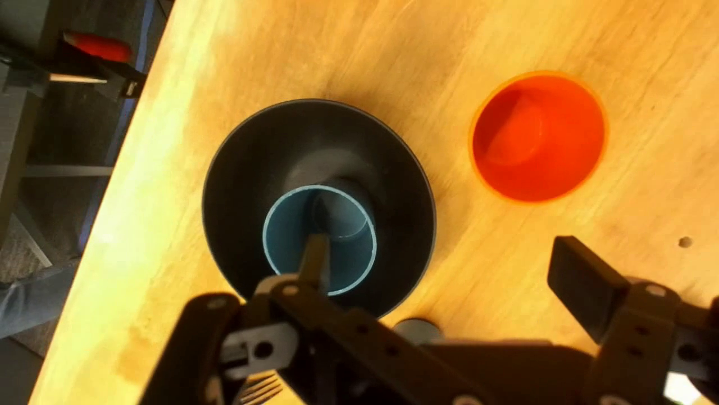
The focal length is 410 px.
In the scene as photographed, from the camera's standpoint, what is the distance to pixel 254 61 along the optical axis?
33.7 cm

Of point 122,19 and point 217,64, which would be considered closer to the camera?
point 217,64

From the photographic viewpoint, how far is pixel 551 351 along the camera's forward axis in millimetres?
94

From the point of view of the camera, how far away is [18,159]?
0.33 metres

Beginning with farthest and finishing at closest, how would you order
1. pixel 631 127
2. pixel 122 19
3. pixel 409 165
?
1. pixel 122 19
2. pixel 631 127
3. pixel 409 165

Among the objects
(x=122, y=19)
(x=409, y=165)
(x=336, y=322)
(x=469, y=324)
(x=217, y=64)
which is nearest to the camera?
(x=336, y=322)

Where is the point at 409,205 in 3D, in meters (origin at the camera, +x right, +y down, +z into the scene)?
(0.037, 0.000, 0.312)

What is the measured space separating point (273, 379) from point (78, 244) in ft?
3.89

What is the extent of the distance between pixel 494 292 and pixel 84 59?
0.40 meters

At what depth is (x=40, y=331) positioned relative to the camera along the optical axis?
1411 millimetres

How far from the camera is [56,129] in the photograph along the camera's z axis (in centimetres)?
119.1

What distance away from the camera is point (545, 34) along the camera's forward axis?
302mm

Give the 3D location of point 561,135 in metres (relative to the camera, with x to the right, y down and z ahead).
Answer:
(0.141, -0.049, 0.289)

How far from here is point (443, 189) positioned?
13.42 inches

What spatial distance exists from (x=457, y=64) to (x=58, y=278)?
977mm

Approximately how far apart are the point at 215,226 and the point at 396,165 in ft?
0.47

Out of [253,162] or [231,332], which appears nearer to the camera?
[231,332]

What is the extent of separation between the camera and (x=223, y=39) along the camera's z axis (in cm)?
33.6

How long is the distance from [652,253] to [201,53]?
0.40 metres

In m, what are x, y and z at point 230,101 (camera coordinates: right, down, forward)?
(-0.110, -0.087, 0.348)

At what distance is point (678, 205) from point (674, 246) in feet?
0.11

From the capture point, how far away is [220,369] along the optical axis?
90 millimetres
